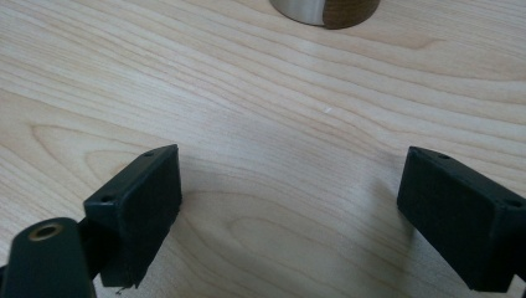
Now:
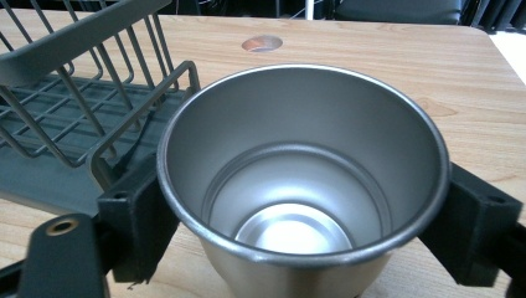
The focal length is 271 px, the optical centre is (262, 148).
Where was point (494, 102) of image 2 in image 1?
out of view
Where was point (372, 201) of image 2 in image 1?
out of view
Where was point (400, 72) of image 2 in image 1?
out of view
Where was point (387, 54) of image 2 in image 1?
out of view
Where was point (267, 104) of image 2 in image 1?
out of view
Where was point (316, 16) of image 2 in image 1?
out of view
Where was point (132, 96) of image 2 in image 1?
out of view
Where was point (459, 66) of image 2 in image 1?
out of view
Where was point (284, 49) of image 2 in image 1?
out of view
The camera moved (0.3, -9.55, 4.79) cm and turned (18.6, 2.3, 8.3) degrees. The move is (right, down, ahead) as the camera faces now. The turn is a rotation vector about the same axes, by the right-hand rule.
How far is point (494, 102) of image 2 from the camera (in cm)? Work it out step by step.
Match in image 1: out of view, so can't triangulate
Depth by eye ≈ 21.5 cm
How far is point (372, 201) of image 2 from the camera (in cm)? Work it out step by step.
Match in image 1: out of view, so can't triangulate
Depth by eye ≈ 10.2 cm
